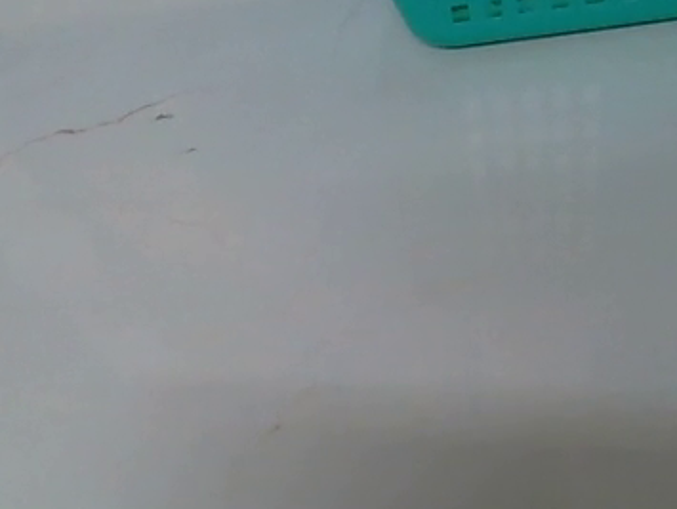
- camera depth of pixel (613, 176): 0.214 m
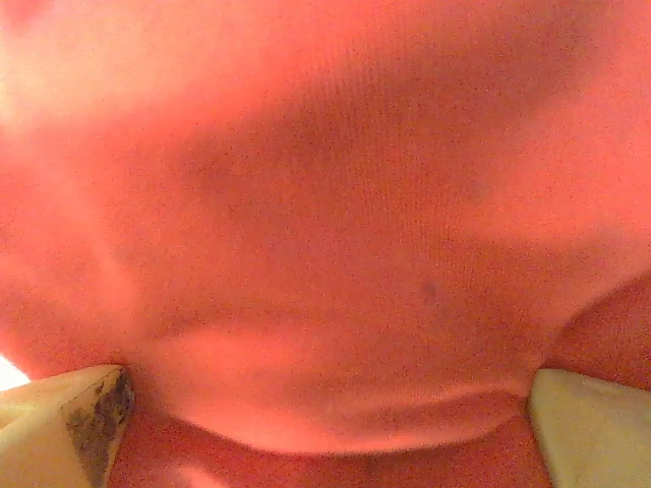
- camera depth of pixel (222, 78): 0.069 m
